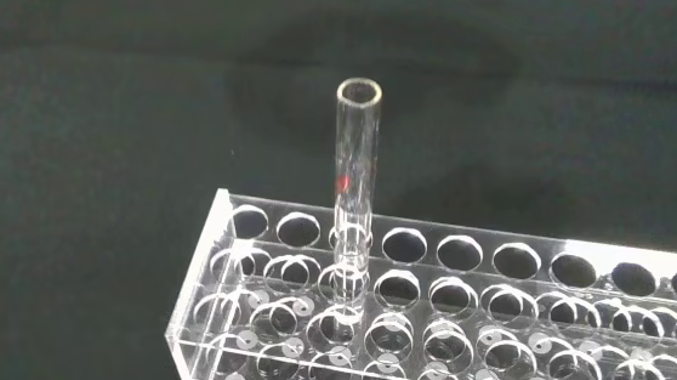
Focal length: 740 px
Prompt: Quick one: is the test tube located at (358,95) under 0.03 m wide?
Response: Yes

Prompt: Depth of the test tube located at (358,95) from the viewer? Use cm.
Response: 27.2 cm

